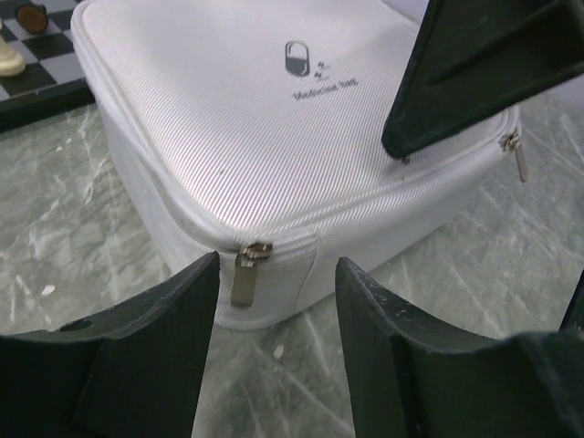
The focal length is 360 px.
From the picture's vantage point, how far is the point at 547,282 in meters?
0.284

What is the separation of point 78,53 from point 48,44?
0.149 metres

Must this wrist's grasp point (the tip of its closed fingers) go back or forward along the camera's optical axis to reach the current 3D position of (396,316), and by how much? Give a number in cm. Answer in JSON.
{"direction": "back", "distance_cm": 6.4}

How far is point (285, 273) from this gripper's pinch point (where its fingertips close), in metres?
0.021

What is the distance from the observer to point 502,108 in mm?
133

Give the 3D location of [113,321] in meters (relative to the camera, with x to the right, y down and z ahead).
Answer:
(-0.039, 0.022, 0.079)

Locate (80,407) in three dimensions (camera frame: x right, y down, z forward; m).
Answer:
(-0.034, 0.030, 0.057)

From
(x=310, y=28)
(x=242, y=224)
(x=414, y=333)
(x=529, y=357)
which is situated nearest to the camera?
(x=529, y=357)

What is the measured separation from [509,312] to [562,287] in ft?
0.205

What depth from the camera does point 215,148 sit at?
174mm

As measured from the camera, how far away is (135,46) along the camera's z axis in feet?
0.684

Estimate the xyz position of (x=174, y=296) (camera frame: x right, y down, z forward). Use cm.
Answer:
(-3.2, 2.0, 9.7)

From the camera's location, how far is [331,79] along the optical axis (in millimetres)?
229

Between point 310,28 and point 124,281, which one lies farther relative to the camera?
point 310,28

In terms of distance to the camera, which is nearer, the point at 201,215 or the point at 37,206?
the point at 201,215

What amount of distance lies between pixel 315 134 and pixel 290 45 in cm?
9.0

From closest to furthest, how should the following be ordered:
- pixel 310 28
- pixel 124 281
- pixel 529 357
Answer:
pixel 529 357
pixel 124 281
pixel 310 28

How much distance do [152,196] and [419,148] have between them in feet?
0.430

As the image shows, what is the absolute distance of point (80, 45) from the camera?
0.673 ft

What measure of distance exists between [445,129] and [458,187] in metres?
0.083

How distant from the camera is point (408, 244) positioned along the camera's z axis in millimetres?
255

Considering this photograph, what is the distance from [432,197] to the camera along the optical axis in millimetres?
204

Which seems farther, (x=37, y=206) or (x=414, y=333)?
(x=37, y=206)

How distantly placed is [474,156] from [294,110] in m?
0.115

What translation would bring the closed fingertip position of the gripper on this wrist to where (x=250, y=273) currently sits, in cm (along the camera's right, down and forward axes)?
(-1.2, 0.5, 0.6)

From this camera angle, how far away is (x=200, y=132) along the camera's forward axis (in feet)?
0.583

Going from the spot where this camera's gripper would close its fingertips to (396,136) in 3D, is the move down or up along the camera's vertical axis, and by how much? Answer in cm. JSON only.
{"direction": "up", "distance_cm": 5.5}
